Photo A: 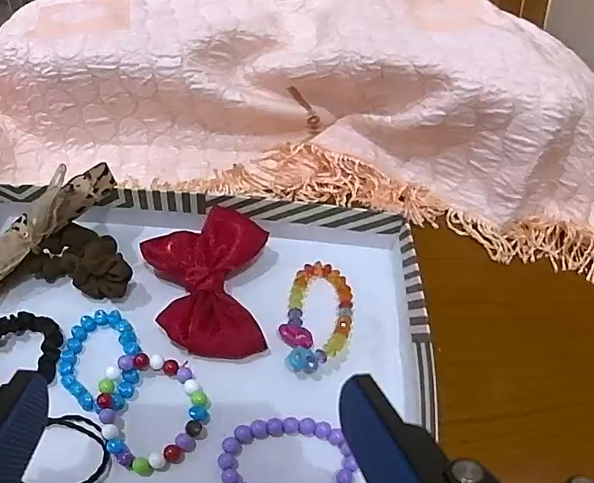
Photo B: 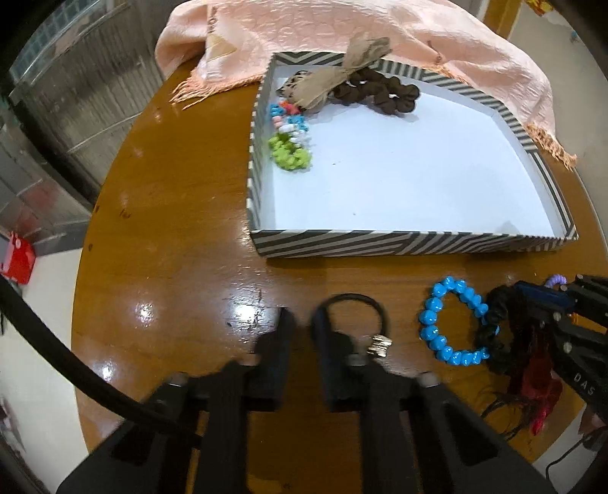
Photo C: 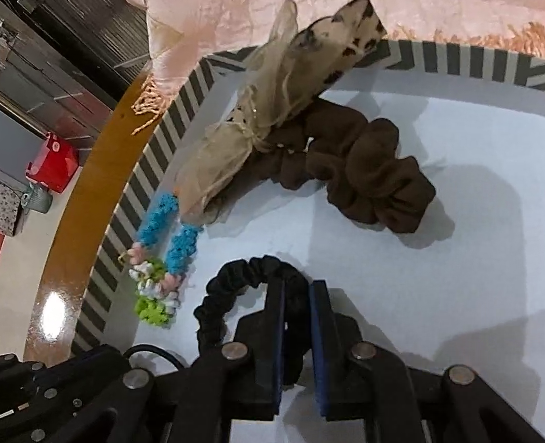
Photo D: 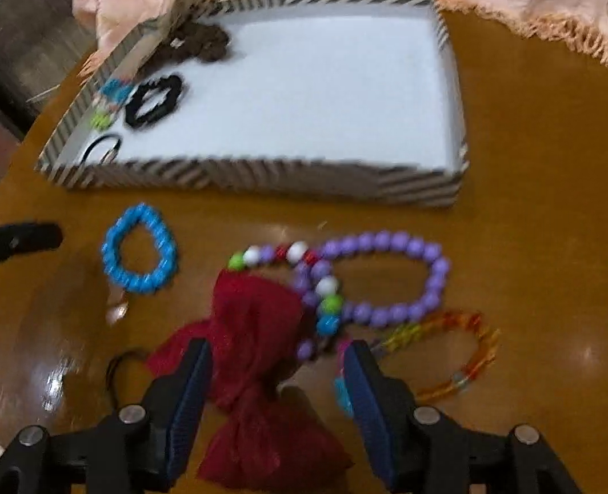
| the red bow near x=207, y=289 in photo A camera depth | 0.276 meters |
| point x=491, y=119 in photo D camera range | 0.210 meters |
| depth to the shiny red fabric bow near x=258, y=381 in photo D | 0.153 meters |
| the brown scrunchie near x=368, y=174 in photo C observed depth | 0.104 meters |
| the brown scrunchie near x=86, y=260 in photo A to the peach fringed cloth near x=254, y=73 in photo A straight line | 0.229 meters |
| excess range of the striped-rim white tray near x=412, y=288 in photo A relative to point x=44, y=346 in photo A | 0.047 meters |
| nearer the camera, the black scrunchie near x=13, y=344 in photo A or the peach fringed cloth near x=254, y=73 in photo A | the black scrunchie |
